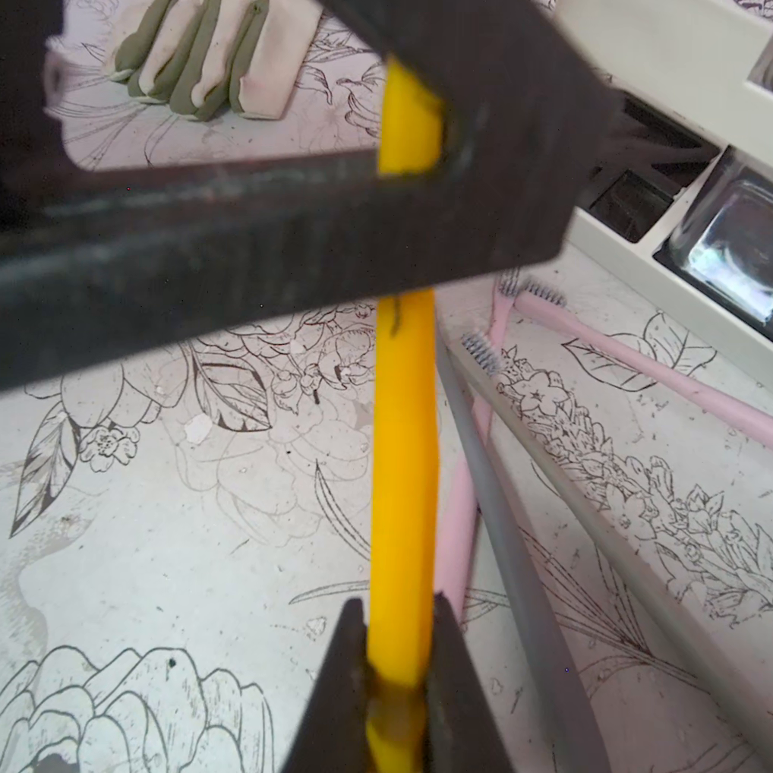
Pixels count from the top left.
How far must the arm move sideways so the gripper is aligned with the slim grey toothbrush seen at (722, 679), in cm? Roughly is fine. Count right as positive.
11

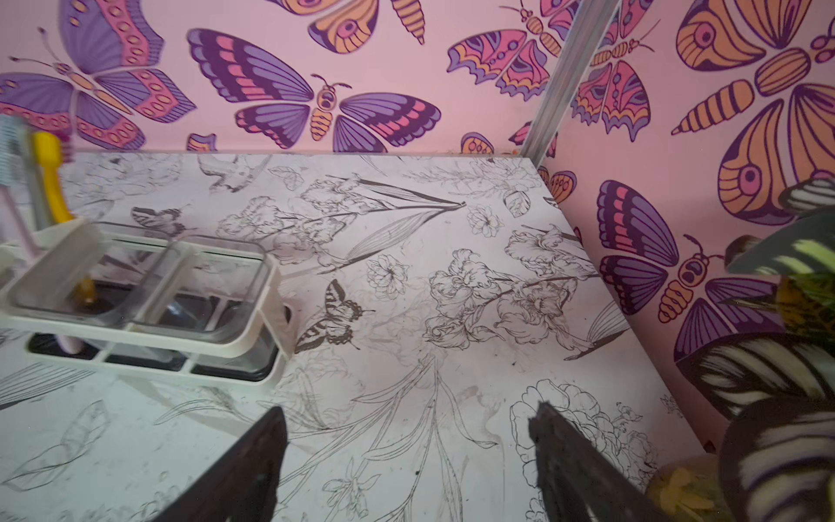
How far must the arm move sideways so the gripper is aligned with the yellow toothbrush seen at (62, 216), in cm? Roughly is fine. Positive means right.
-28

